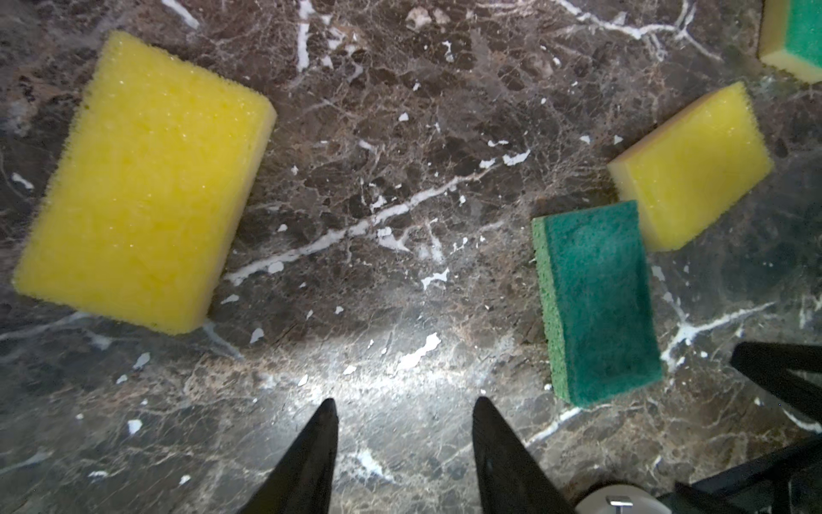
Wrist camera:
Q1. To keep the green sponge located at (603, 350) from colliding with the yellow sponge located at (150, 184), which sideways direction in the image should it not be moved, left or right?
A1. left

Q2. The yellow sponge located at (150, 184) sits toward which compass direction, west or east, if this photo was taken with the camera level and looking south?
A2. east

